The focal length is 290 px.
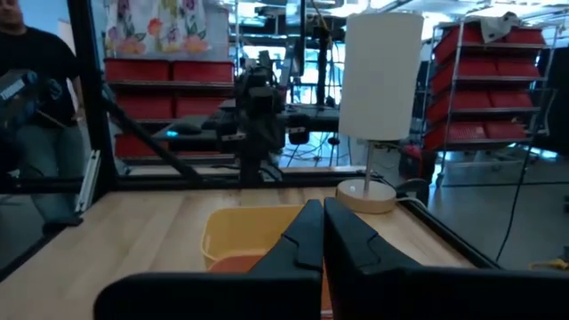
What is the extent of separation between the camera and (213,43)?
2526 mm

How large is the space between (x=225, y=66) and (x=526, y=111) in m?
3.524

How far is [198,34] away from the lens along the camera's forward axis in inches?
95.69

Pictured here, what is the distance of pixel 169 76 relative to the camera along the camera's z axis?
2.546 meters

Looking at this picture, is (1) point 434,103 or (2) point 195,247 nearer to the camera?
(2) point 195,247

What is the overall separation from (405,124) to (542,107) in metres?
4.092

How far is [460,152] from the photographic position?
11.556 feet

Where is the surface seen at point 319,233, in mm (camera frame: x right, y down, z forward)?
(9, 19, 76)

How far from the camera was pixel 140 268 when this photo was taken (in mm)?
440

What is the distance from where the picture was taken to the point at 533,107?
342.2 centimetres

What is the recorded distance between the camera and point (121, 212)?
613 mm

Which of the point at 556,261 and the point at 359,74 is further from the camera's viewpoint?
the point at 556,261

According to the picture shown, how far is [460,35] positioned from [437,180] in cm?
158.7

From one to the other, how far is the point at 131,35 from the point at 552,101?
189.42 inches

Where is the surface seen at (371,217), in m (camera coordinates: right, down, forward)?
(0.183, 0.119, 0.627)

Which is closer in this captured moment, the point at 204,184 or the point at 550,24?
the point at 204,184

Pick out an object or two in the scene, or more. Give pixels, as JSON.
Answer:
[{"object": "person", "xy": [62, 58]}]

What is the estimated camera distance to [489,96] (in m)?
3.359
